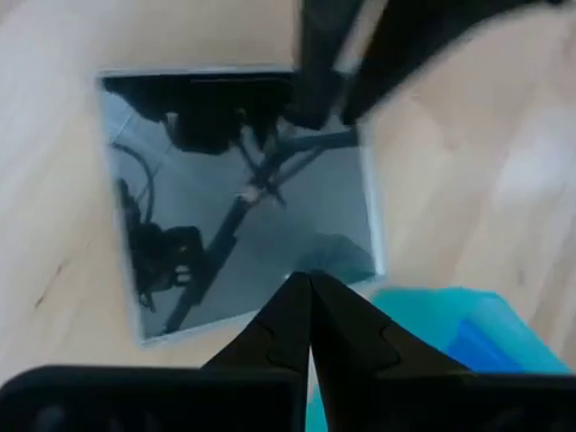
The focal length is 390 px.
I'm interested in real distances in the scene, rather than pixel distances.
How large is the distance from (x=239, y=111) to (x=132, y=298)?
0.363ft

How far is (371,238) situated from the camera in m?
0.249

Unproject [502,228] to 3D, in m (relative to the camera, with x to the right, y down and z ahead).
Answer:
(0.162, 0.010, 0.307)

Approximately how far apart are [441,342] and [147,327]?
141 mm

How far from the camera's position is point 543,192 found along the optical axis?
1.076ft

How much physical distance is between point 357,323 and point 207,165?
0.474ft

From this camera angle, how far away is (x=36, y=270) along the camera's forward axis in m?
0.162

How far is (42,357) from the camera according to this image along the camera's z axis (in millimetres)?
163

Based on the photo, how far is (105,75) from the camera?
176mm

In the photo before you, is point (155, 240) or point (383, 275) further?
point (383, 275)

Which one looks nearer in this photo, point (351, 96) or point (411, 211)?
point (351, 96)

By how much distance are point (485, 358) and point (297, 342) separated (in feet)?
0.723

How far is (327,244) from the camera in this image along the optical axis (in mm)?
233

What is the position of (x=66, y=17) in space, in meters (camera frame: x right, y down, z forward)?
(-0.100, -0.090, 0.168)

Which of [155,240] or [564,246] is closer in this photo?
[155,240]

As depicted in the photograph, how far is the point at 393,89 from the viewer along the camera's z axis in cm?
16.4

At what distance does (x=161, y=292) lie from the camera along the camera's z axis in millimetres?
187

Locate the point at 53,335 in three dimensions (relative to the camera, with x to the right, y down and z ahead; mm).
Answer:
(-105, 54, 165)

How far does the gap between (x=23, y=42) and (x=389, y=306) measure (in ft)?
0.746

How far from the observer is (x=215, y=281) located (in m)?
0.200

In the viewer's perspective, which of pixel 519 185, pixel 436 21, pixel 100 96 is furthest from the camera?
pixel 519 185

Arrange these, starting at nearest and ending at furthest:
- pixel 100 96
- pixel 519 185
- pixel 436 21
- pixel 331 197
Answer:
pixel 436 21, pixel 100 96, pixel 331 197, pixel 519 185

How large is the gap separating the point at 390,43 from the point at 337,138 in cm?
8.1
